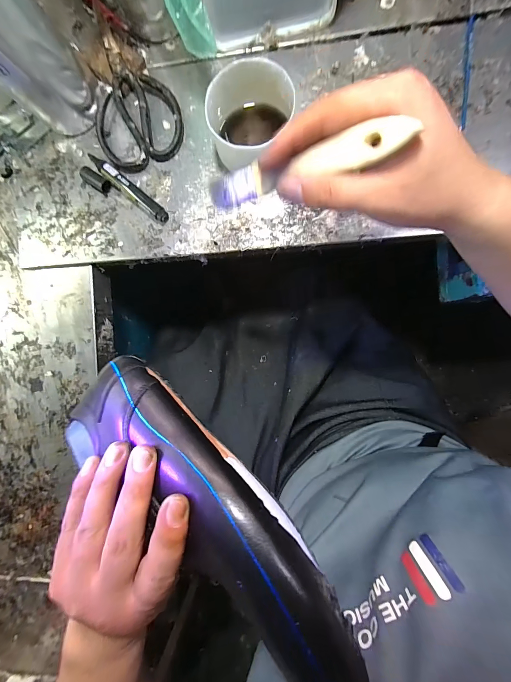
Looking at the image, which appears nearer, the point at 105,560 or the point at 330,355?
the point at 105,560

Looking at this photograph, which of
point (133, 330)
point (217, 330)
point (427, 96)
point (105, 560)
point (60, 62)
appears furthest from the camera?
point (217, 330)

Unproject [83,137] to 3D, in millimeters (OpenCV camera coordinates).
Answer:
(-221, -262, 364)

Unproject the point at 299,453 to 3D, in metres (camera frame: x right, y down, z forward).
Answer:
(0.068, 0.175, 0.440)

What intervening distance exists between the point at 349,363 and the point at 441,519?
10.96 inches

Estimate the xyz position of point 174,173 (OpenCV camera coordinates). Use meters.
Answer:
(-0.103, -0.211, 0.356)

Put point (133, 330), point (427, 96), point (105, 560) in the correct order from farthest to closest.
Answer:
point (133, 330) > point (105, 560) > point (427, 96)

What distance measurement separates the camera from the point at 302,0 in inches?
12.48

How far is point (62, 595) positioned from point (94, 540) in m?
0.040

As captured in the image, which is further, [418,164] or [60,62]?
[60,62]

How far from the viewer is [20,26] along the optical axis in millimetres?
269

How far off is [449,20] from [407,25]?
47 millimetres

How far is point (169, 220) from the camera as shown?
0.355 meters

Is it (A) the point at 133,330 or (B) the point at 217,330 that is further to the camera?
(B) the point at 217,330

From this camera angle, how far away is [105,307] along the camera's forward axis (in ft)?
1.292

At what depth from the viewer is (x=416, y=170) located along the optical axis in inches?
6.18

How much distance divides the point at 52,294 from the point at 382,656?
485mm

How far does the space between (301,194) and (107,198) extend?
0.298 m

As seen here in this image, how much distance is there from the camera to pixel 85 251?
1.200 feet

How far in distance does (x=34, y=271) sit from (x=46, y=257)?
29 millimetres

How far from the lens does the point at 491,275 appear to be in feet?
0.749

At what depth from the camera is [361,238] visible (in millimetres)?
340

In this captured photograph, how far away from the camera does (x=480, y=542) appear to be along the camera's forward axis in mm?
206
